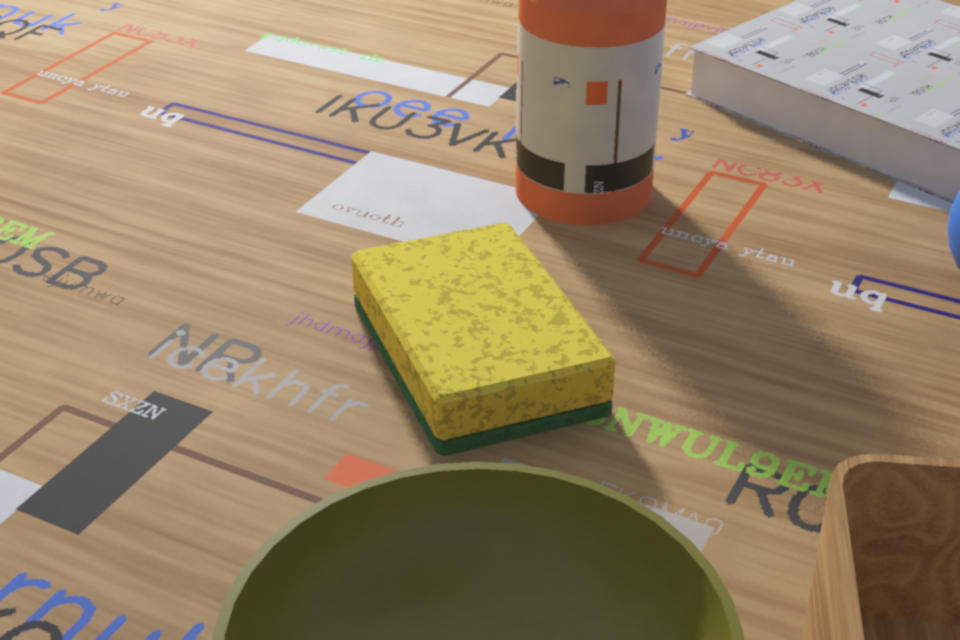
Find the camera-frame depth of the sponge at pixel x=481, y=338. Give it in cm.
Somewhere near 48.5 centimeters.
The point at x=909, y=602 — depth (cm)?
I'd say 40.3 centimeters.
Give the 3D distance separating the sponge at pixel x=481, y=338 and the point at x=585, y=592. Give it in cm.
11.3 centimeters or so.
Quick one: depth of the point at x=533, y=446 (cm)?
Roughly 47.6 centimeters.
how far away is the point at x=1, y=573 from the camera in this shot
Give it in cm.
That's 42.7 centimeters.
